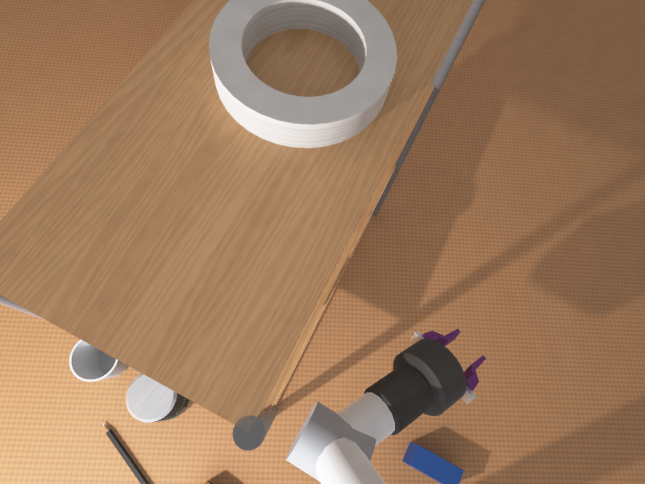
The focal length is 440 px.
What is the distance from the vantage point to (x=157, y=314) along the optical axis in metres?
0.226

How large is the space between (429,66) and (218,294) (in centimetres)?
20.7

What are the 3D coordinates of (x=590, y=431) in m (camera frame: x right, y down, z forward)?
(0.486, 0.343, 0.794)

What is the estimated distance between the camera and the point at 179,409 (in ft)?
2.295

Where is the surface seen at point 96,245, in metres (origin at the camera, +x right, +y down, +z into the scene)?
(-0.122, 0.002, 0.236)

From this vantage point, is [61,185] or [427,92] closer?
[61,185]

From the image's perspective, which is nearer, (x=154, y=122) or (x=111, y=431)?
(x=154, y=122)

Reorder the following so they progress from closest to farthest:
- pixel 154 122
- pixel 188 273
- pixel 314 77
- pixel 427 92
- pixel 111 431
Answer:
pixel 188 273 → pixel 154 122 → pixel 314 77 → pixel 427 92 → pixel 111 431

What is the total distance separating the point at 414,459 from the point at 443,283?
1.070 feet

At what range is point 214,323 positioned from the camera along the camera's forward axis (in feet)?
0.746

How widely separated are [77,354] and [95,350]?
0.042 m

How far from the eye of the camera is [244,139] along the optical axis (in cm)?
26.7

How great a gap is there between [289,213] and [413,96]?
0.118 metres

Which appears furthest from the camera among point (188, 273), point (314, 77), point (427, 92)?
point (427, 92)

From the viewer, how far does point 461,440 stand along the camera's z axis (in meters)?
0.770

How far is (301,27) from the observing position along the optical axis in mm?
300

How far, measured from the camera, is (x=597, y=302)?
2.895 ft

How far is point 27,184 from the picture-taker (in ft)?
2.833

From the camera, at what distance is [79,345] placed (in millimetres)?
697

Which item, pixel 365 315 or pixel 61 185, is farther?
pixel 365 315

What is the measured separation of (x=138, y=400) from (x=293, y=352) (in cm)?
36.1

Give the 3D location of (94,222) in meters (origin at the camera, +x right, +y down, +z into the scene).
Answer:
(-0.125, -0.011, 0.241)

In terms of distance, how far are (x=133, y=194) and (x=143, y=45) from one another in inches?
36.13
